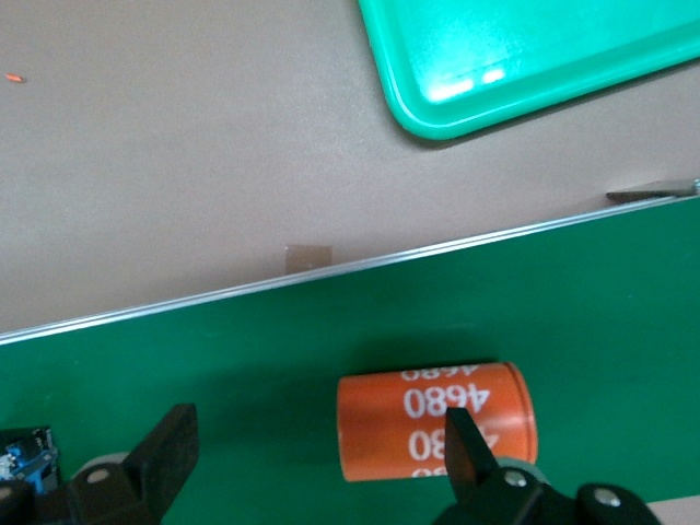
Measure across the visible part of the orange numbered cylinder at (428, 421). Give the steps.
True size ≈ 8.1 cm
Edges: (338, 431), (533, 411)
Size in pixels = √((533 - 338)² + (431 - 411)²) = 196 px
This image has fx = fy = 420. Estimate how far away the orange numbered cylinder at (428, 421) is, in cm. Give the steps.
Depth = focal length × true size / size in pixels = 420 × 8.1 / 196 = 17.4 cm
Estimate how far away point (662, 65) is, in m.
0.22
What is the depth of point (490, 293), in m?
0.20
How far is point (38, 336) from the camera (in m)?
0.21
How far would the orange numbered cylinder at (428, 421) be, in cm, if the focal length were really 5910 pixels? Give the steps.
Depth = focal length × true size / size in pixels = 5910 × 8.1 / 196 = 244.2 cm
